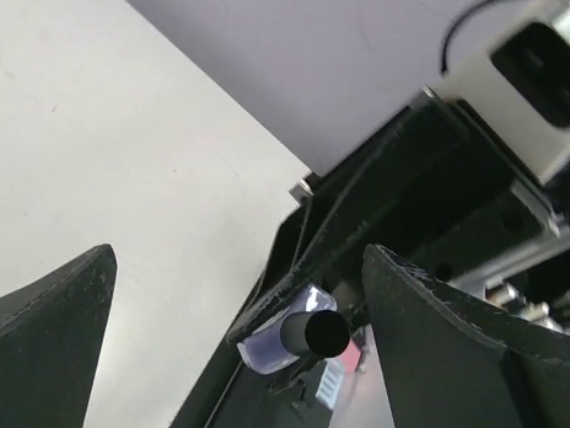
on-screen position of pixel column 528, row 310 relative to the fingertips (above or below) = below
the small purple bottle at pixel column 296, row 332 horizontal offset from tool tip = right by 0.02 m
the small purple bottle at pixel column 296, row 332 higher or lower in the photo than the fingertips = lower
